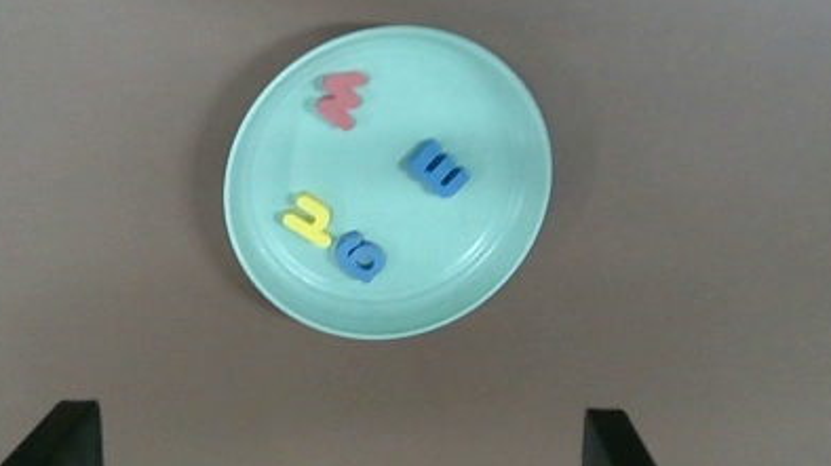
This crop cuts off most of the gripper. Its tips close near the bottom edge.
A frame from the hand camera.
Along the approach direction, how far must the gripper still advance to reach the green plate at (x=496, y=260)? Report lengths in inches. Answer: around 14.2 inches
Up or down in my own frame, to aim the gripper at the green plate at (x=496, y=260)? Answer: down
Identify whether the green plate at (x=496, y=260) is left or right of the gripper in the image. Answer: right
